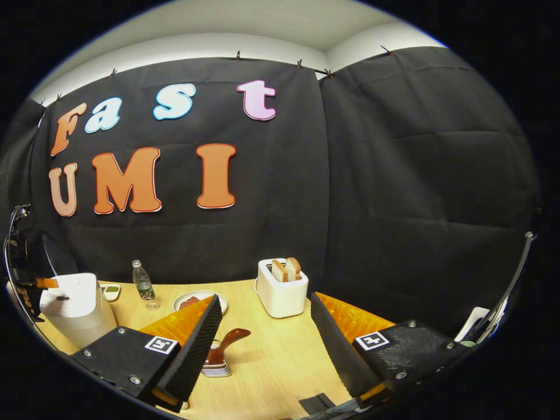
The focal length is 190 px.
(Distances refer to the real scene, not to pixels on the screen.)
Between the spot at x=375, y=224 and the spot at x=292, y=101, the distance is 75.9 centimeters.
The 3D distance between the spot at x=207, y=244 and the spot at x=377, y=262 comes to 71.4 centimeters.
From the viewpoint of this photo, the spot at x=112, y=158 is 51.6 centimeters away.
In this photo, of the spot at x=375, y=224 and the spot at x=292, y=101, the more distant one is the spot at x=292, y=101.
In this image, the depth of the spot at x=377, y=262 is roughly 66.7 centimeters.
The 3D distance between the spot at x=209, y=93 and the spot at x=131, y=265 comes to 95.1 centimeters.
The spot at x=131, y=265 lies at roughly 61.1 centimeters from the camera.
